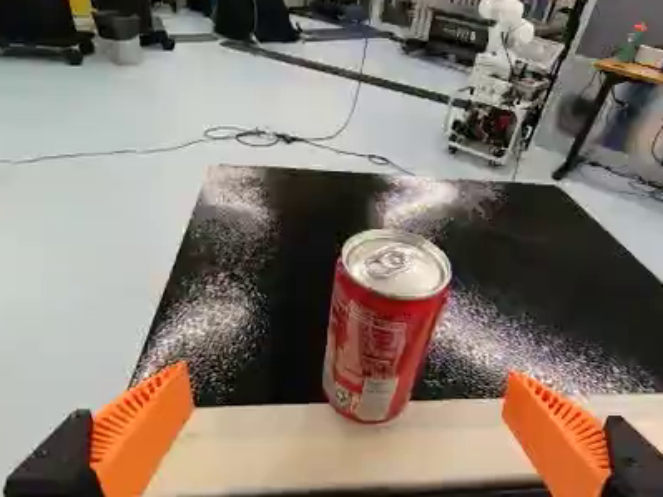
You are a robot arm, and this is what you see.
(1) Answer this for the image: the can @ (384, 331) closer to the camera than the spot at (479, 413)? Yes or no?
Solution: Yes.
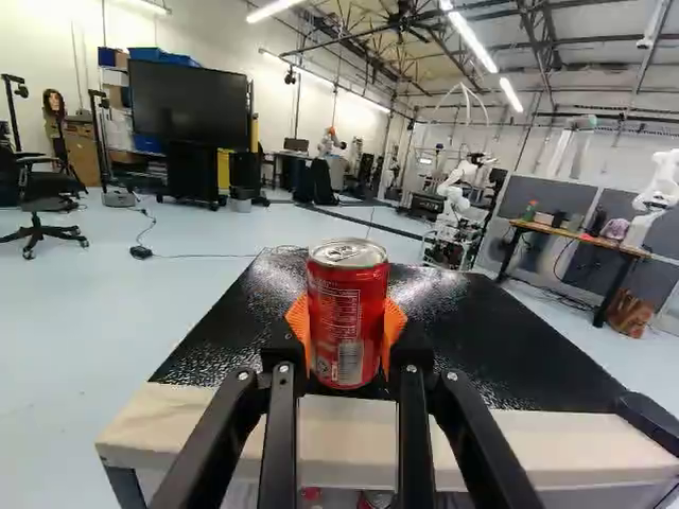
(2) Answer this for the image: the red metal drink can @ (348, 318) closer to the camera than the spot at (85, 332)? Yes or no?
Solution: Yes.
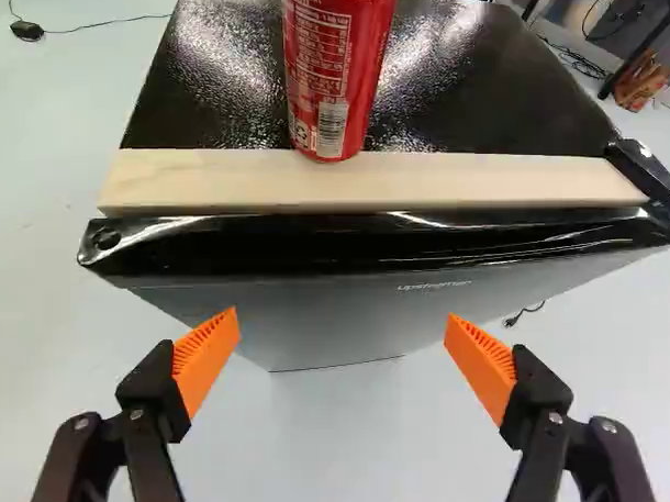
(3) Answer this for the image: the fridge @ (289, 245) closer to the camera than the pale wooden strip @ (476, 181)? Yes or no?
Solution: Yes.
